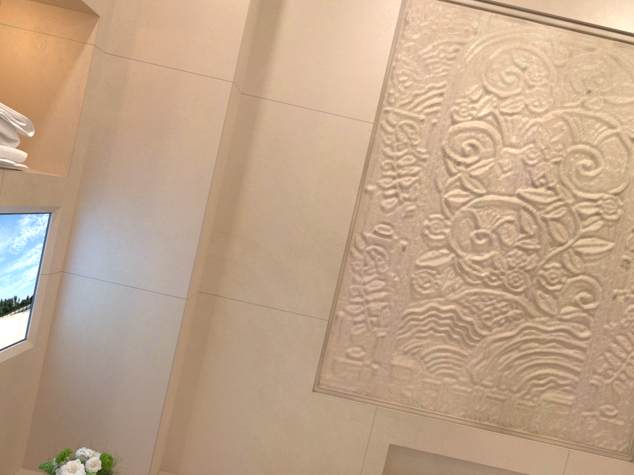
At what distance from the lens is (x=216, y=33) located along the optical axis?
1.56 metres

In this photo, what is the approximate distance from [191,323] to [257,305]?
0.22 m

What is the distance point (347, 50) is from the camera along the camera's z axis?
67.1 inches

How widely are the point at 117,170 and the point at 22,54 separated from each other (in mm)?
388

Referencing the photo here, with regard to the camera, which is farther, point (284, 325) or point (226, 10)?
point (284, 325)

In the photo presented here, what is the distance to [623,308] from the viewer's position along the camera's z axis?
1773 millimetres

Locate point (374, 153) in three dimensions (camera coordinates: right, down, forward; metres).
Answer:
(0.18, -0.27, 1.75)

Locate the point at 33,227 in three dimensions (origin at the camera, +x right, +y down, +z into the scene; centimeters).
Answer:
(-73, -3, 142)

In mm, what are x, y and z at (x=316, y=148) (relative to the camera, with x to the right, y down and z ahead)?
(-3, -280, 1721)

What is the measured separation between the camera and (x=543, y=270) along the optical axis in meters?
1.77

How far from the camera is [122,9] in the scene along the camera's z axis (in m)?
1.55

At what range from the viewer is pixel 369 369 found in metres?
1.79

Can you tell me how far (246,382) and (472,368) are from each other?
735mm

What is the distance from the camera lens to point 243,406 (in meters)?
1.77

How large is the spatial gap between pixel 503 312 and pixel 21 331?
56.2 inches

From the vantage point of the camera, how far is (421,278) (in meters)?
1.77

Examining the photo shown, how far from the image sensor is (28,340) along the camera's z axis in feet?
4.95

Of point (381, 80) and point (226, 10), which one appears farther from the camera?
point (381, 80)

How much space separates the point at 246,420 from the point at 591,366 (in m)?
1.13

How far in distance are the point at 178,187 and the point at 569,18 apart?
4.27 ft

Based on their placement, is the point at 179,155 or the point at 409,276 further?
the point at 409,276
